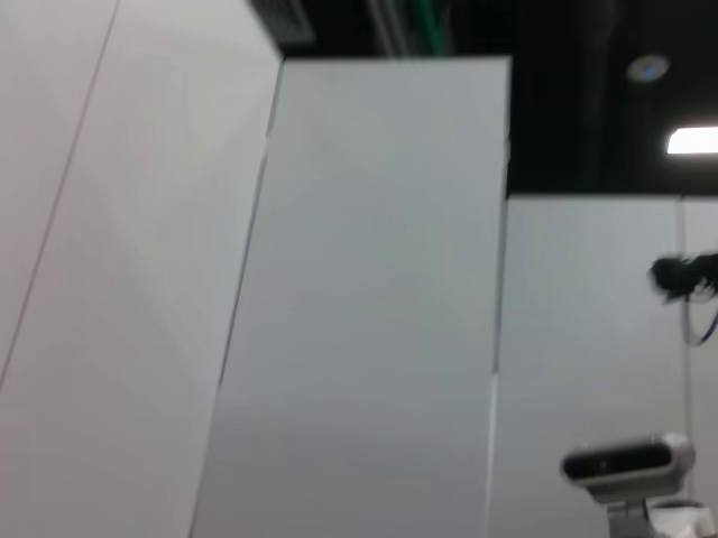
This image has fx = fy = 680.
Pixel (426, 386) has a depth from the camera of 1.0 m.
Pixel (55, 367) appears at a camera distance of 0.7 m.
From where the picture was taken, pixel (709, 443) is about 1.3 m away.
